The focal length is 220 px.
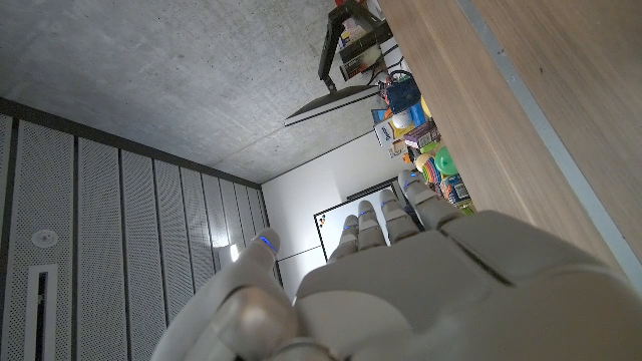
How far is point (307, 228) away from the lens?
7.814 ft

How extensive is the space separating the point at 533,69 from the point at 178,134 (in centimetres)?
175.7

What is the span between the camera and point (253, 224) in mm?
2278

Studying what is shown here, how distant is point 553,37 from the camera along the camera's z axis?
0.518 ft

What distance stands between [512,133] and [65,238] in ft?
5.221

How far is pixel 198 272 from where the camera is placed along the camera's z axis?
5.100 ft

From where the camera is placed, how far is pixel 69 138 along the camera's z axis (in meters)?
1.143

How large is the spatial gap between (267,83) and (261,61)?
0.157m

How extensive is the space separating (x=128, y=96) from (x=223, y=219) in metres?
1.039

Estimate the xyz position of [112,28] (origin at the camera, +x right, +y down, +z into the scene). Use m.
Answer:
(-0.819, -0.587, 0.871)

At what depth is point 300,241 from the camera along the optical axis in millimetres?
2376

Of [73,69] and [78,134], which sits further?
[78,134]

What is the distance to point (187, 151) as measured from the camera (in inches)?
66.40

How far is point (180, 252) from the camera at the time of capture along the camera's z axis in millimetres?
1486

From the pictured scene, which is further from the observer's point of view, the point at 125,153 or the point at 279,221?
the point at 279,221

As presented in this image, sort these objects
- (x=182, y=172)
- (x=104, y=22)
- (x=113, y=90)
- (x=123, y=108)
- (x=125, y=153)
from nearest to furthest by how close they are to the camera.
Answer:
(x=104, y=22) → (x=113, y=90) → (x=123, y=108) → (x=125, y=153) → (x=182, y=172)

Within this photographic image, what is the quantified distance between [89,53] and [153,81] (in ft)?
0.752

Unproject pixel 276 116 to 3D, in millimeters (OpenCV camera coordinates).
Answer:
(-340, -512, 1654)

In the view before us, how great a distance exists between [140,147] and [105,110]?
32.1 centimetres

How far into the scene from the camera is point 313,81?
4.801ft

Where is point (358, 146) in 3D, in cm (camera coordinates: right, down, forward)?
(39.0, -44.0, 237.3)

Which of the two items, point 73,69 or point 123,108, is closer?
point 73,69

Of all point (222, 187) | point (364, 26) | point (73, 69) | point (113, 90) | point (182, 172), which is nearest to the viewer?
point (364, 26)
